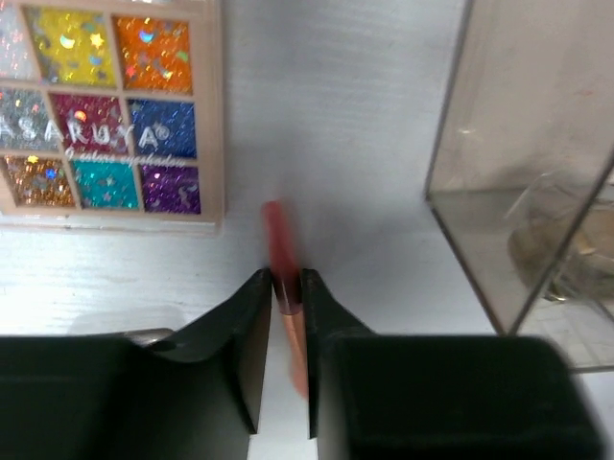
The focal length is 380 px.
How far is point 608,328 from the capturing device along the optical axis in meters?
0.086

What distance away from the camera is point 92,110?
3.96 inches

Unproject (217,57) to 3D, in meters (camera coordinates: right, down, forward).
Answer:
(-0.021, -0.045, 0.094)

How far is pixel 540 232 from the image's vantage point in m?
0.107

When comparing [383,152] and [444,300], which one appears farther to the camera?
[444,300]

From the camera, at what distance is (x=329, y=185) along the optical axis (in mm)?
124

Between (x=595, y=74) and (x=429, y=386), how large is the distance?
12.0 cm

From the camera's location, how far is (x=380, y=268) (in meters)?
0.150

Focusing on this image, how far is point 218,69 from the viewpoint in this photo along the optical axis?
0.096 metres

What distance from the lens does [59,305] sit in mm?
152

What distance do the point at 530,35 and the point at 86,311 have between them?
7.14 inches

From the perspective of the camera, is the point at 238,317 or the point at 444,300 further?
the point at 444,300

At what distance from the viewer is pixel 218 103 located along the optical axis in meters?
0.102

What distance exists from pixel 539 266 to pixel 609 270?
0.017 m

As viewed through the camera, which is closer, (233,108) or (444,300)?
(233,108)

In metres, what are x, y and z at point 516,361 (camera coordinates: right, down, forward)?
(0.019, 0.011, 0.032)

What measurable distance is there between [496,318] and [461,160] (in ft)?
0.183

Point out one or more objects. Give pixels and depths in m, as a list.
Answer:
- slim pink brush [278,240]: 0.135 m
- multicoloured palette [106,110]: 0.101 m
